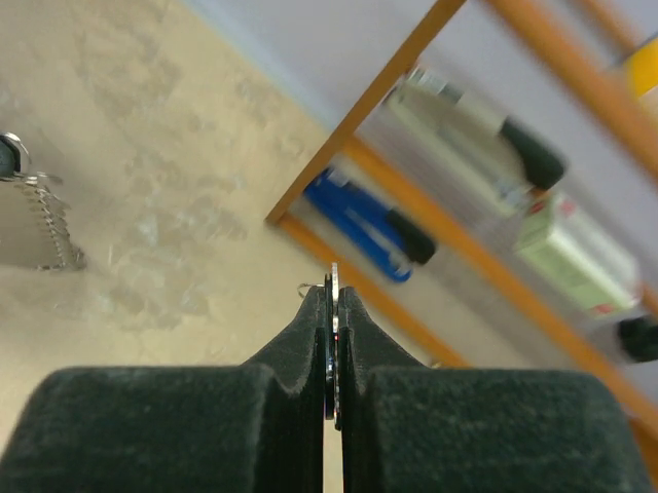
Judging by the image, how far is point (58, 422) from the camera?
31 millimetres

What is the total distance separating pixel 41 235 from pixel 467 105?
30.5 cm

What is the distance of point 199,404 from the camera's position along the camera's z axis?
3.2cm

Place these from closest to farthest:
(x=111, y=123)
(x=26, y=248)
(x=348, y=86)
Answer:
(x=26, y=248) → (x=111, y=123) → (x=348, y=86)

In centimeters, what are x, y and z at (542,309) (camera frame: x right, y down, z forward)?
(17.0, 4.7, 33.0)

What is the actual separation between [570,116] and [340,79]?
250 mm

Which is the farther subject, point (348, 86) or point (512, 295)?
point (348, 86)

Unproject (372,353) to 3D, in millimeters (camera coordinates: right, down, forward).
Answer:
(8, 22, 85)

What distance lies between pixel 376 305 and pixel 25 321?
30.5 centimetres

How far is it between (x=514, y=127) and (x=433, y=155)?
6.4 cm

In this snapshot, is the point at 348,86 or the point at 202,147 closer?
the point at 202,147

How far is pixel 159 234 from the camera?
14.22 inches

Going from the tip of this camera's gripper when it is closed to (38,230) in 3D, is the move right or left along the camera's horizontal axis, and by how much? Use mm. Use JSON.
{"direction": "left", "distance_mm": 175}

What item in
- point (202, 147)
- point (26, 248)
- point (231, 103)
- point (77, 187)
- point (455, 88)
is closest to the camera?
point (26, 248)

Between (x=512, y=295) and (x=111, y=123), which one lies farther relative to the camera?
(x=111, y=123)

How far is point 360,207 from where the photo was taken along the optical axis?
424 millimetres

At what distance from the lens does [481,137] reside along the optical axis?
316 mm

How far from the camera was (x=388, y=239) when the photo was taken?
43.2cm

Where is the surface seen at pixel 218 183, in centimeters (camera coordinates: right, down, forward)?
(-11.8, -6.9, 40.7)

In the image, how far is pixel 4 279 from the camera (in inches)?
11.61

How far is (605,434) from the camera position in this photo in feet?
0.099

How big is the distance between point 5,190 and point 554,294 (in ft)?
1.294

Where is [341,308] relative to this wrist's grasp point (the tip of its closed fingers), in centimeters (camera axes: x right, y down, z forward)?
(0.3, 0.1, -3.2)

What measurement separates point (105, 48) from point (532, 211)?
0.437 metres

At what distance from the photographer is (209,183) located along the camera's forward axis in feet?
1.318

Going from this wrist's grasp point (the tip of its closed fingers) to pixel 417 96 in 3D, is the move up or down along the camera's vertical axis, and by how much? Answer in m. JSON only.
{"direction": "up", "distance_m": 0.137}

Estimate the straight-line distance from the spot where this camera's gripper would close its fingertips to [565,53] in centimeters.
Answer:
15.8
